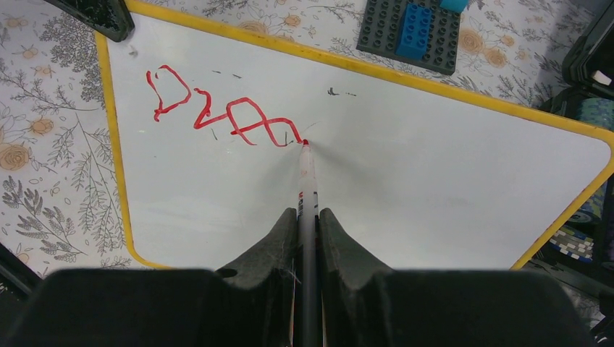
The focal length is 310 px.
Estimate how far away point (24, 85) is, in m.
0.33
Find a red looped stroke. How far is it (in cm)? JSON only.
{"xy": [163, 110], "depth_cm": 18.7}
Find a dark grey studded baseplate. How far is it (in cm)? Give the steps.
Position in the image: (380, 30)
Endpoints: (364, 15), (457, 41)
Size in the image = √((457 - 364)² + (41 - 15)²) = 97 px
True size ≈ 12.4 cm
Depth = focal length × true size / size in the image = 310 × 12.4 / 97 = 39.6 cm
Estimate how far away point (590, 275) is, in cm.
28.4
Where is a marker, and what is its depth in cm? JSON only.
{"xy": [308, 188], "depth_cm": 15.5}
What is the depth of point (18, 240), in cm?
28.9
